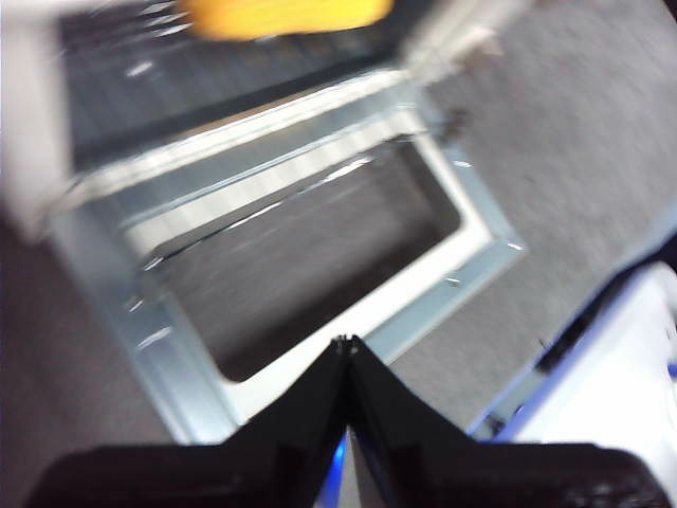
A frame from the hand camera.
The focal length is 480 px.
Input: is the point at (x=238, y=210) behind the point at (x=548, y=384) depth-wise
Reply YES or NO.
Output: NO
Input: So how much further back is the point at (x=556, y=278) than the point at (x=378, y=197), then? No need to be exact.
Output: The depth of the point at (x=556, y=278) exceeds that of the point at (x=378, y=197) by 3 inches.
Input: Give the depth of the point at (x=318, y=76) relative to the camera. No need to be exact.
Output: In this image, the depth of the point at (x=318, y=76) is roughly 15 inches.
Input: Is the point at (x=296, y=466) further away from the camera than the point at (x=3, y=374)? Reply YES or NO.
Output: NO
